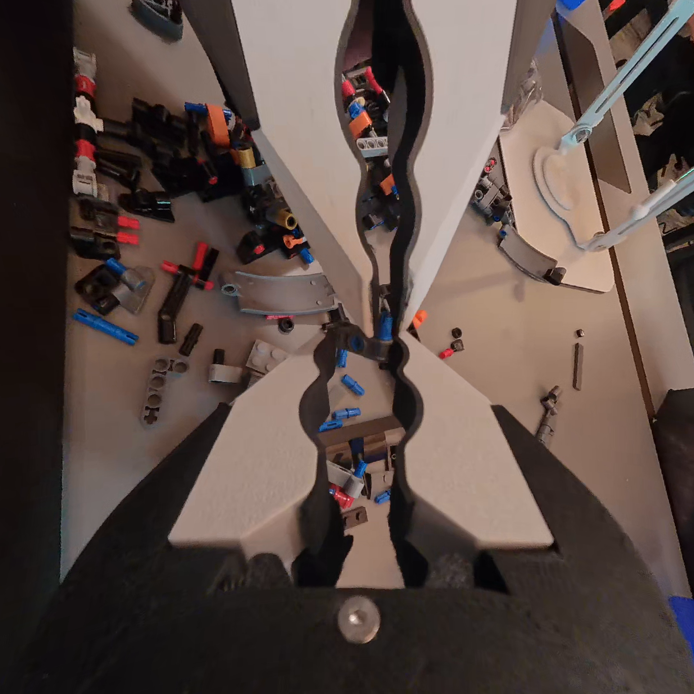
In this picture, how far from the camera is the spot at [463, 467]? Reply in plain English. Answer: I'd estimate 7.4 centimetres.
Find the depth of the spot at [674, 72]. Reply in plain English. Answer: It's about 160.9 centimetres away.
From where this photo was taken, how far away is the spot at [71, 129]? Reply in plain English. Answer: The camera is 17.0 centimetres from the spot at [71, 129].
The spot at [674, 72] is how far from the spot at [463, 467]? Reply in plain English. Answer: Roughly 242.8 centimetres in a straight line.
